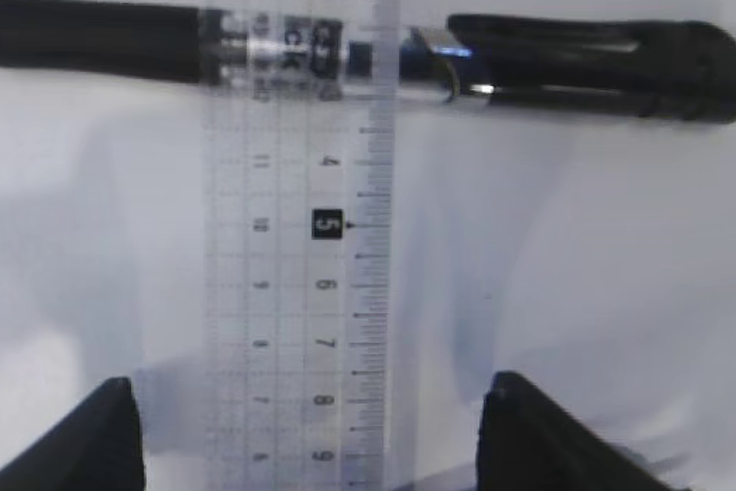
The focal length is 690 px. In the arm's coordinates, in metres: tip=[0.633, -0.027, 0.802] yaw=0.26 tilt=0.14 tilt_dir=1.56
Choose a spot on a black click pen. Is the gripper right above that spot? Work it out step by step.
Black click pen: at (652, 68)
Where the gripper would land: (306, 380)
Error right in the picture ≈ 0.055 m
Error up in the picture ≈ 0.056 m
Picture right, in the arm's axes = (cos(yaw), sin(yaw)) = (cos(0.26), sin(0.26)) = (0.966, 0.257)
Picture up, in the arm's axes = (-sin(yaw), cos(yaw)) = (-0.257, 0.966)
Move = error right × picture right + error up × picture up = 0.055 × (0.966, 0.257) + 0.056 × (-0.257, 0.966) = (0.039, 0.068) m
New position = tip + move = (0.633, -0.027) + (0.039, 0.068) = (0.672, 0.041) m
Length of the move = √(0.039² + 0.068²) = 0.078 m
Lined up (within 0.02 m)? 0.078 ≥ 0.02, so no
